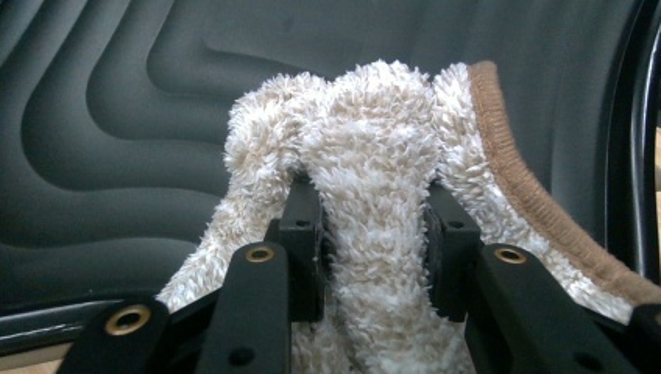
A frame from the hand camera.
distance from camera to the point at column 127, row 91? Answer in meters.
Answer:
0.132 meters.
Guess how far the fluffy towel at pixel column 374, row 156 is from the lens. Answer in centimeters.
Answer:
9.0 centimeters.
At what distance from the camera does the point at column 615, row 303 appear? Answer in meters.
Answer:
0.084 meters.
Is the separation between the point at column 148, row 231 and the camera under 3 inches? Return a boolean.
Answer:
False
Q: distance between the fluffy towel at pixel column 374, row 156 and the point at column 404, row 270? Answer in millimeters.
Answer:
30 millimeters.
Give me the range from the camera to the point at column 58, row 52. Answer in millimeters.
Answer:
138 millimeters.
